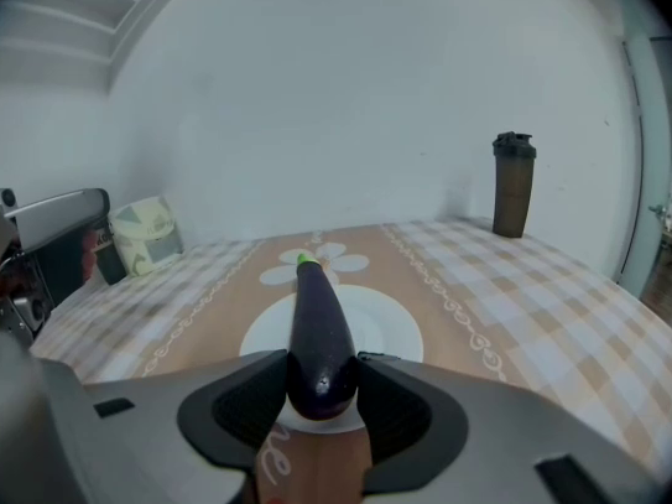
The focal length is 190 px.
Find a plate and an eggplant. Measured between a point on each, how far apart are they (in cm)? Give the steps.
Plate: pixel (392, 323), depth: about 16.4 cm
Eggplant: pixel (318, 317), depth: about 12.2 cm
Gap in the image plane: about 7.2 cm
Depth gap = 16.4 - 12.2 = 4.2 cm
Total distance = sqrt(gap in the image plane^2 + depth gap^2) = sqrt(7.2^2 + 4.2^2) = 8.3 cm
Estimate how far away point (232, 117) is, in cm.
38.9
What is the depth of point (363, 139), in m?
0.407
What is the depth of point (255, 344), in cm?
15.8
